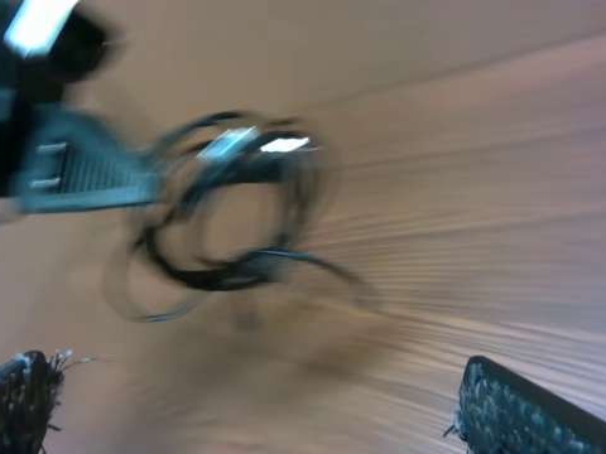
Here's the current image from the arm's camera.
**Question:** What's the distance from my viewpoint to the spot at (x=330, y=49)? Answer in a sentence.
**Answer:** The image puts the spot at (x=330, y=49) at a depth of 64.8 centimeters.

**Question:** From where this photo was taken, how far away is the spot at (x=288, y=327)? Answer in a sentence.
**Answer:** From the viewpoint of this photo, the spot at (x=288, y=327) is 47.6 centimeters away.

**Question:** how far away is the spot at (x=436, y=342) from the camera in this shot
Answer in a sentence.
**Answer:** The depth at the spot at (x=436, y=342) is 37.9 centimeters.

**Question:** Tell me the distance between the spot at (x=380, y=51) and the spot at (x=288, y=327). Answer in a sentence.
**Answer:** The Euclidean distance from the spot at (x=380, y=51) to the spot at (x=288, y=327) measures 42.5 centimeters.

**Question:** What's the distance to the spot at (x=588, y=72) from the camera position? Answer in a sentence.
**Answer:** Along the camera's viewing axis, the spot at (x=588, y=72) is 47.7 centimeters out.

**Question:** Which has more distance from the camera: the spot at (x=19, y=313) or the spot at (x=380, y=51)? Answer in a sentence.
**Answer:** Between the spot at (x=19, y=313) and the spot at (x=380, y=51), the one that lies farther from the camera is the spot at (x=19, y=313).

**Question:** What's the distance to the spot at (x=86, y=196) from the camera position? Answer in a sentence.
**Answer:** The spot at (x=86, y=196) lies at roughly 22.3 centimeters from the camera.

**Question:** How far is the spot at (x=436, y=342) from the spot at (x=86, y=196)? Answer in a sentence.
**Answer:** The vector from the spot at (x=436, y=342) to the spot at (x=86, y=196) has a length of 31.2 centimeters.

